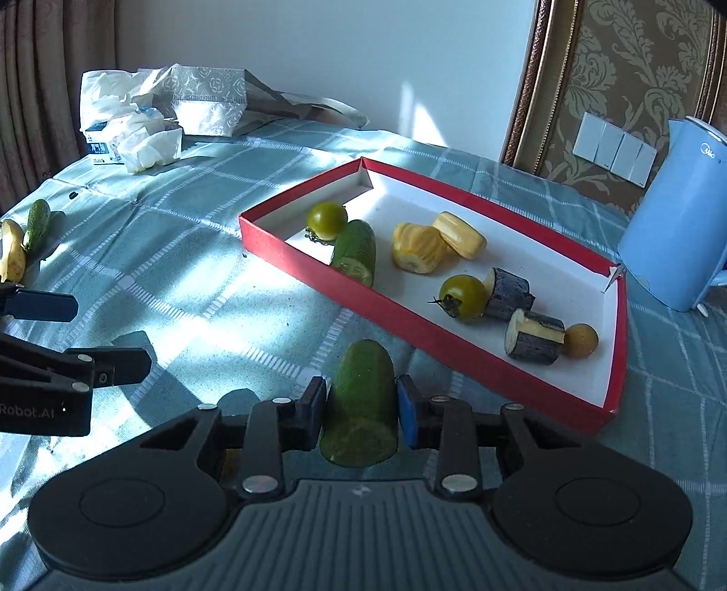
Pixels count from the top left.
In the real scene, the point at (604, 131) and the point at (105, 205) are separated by 81 centimetres, point to point.
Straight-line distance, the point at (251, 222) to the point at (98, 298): 15 centimetres.
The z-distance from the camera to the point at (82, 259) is 26 centimetres.
